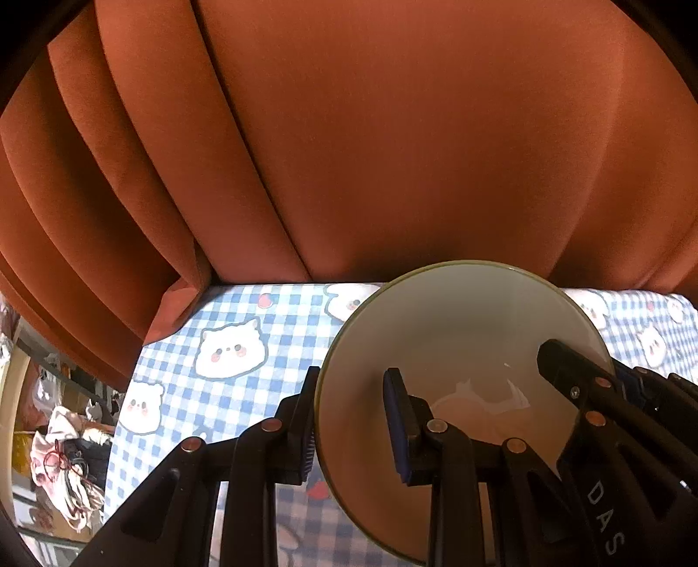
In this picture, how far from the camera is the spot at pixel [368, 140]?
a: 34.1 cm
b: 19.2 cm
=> b
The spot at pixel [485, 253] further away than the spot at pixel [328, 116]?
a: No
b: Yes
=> b
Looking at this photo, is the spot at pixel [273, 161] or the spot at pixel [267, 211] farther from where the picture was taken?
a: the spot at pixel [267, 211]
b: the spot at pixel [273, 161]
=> a
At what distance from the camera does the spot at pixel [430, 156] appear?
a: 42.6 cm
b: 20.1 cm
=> b
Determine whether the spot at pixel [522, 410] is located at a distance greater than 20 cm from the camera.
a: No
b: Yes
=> a
